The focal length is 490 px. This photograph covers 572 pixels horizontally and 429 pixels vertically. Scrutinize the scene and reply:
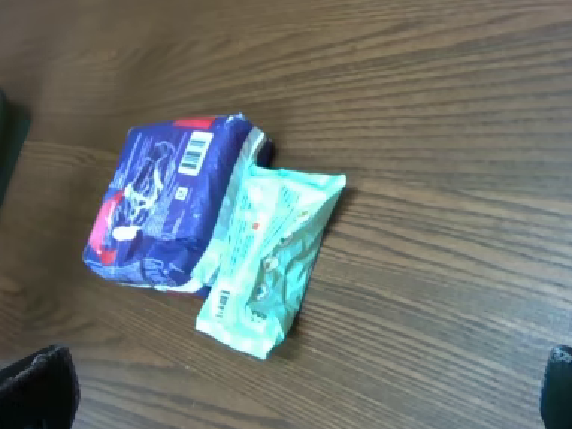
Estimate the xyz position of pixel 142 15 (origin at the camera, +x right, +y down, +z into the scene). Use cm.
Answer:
(-16.4, -22.9, 55.4)

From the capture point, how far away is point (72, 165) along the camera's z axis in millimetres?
548

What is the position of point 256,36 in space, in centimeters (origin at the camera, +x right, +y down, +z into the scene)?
(-2.6, -16.0, 42.9)

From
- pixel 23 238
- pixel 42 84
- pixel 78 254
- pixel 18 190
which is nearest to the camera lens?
pixel 78 254

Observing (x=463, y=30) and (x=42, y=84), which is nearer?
(x=463, y=30)

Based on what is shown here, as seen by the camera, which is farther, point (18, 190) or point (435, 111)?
point (18, 190)

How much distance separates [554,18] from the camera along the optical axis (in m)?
0.278

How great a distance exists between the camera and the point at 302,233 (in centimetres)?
31.2

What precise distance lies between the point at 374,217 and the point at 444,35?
13.4 cm

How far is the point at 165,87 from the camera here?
488mm

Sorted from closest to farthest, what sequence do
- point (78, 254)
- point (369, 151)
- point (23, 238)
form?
point (369, 151) → point (78, 254) → point (23, 238)

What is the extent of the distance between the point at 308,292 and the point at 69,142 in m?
0.383

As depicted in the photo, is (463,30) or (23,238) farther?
(23,238)

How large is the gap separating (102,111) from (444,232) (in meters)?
0.414

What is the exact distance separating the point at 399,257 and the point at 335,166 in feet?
0.273

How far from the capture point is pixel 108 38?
23.03 inches

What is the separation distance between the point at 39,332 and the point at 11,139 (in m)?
0.268

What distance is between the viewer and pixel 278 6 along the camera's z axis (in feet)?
1.388

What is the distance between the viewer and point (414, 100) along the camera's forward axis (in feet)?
1.045

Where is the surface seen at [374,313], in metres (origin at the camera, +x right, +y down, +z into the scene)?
(0.054, 0.060, 0.295)

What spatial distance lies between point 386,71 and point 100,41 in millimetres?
411

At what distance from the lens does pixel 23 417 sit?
0.268 feet

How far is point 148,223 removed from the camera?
347 mm
